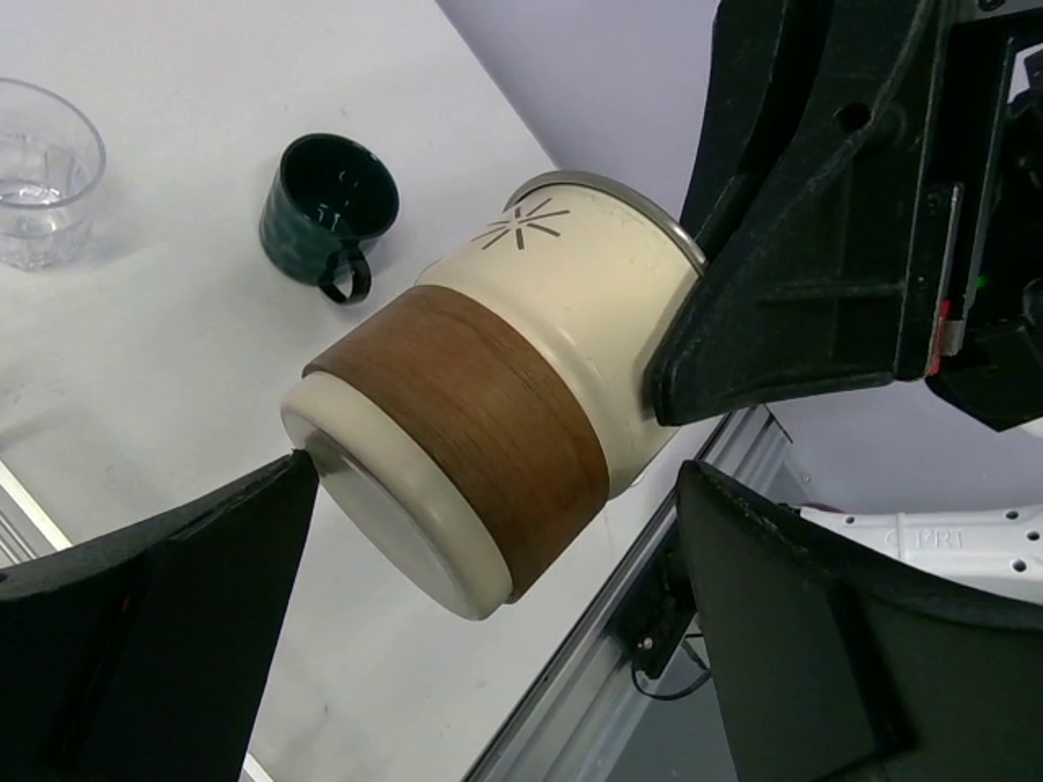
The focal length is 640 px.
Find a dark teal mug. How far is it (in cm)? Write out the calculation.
Pixel: (331, 204)
Edges: (304, 282), (355, 144)
Apparent span = √((355 − 304)² + (282 − 144)²) = 147 px
Real span ≈ 11.2 cm
Depth = focal length × real span / apparent span = 640 × 11.2 / 147 = 48.8 cm
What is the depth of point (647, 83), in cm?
67.5
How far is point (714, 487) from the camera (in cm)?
12.3
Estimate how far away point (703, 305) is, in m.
0.130
